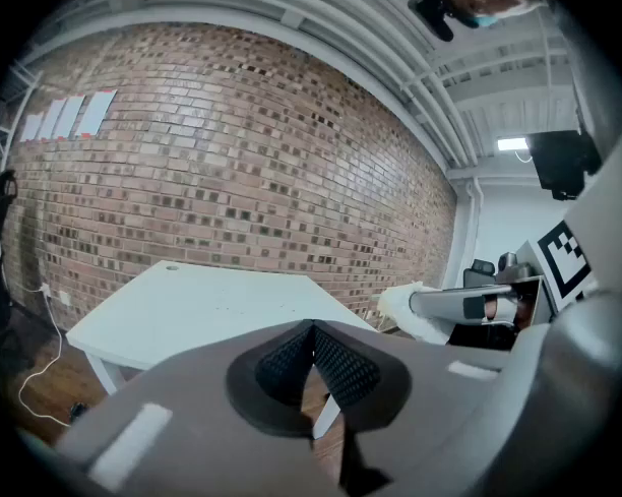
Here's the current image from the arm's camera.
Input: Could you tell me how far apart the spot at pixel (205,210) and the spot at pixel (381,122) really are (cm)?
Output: 153.7 cm
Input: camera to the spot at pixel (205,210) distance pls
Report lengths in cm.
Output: 65.1 cm
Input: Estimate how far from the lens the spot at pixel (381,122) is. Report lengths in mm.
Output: 1056 mm
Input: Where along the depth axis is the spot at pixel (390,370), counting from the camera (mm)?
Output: 49 mm
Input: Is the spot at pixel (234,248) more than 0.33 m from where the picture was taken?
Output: yes
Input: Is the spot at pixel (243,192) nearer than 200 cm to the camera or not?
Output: yes
